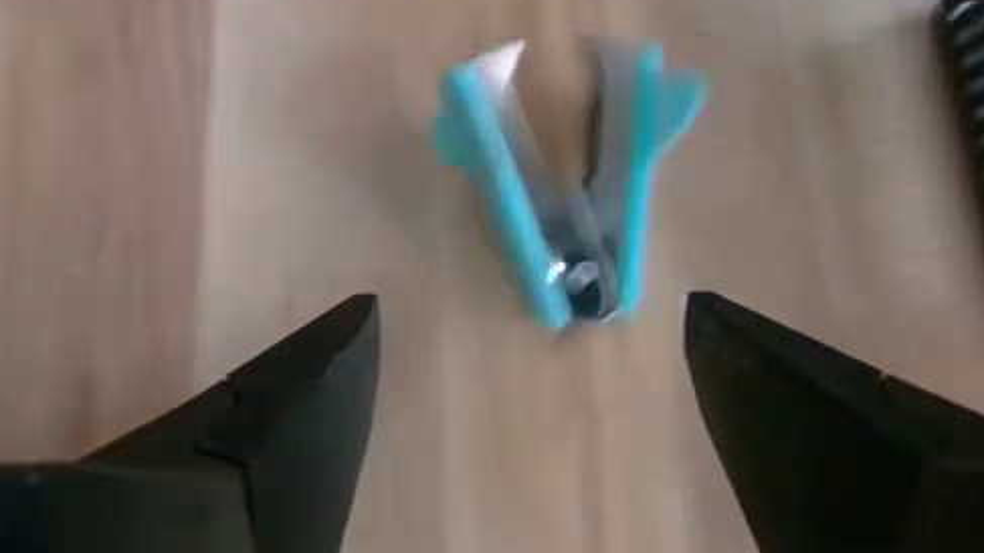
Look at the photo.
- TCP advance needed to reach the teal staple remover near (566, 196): 0.032 m
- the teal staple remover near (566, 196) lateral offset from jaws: right by 0.007 m
